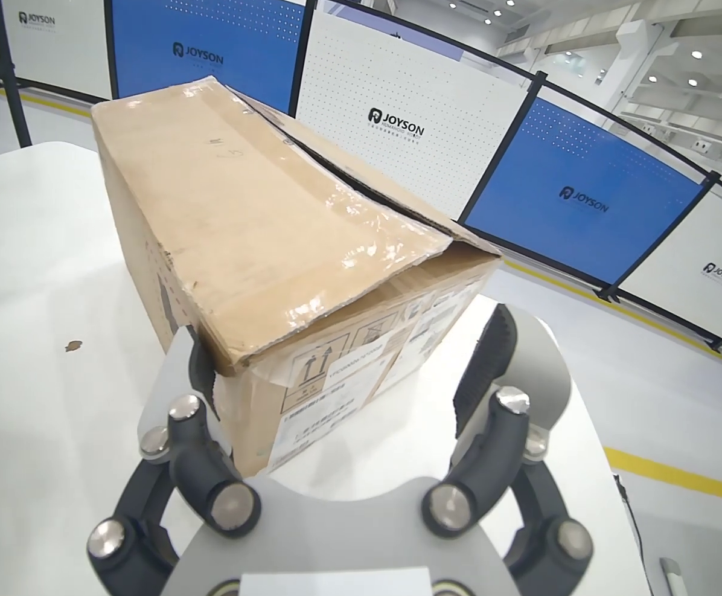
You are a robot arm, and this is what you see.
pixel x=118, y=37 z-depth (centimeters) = 190.9
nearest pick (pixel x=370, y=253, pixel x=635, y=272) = pixel x=370, y=253
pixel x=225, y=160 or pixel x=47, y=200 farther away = pixel x=47, y=200
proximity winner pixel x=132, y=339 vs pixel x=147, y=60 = pixel x=132, y=339
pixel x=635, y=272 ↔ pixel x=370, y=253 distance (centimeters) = 324.8
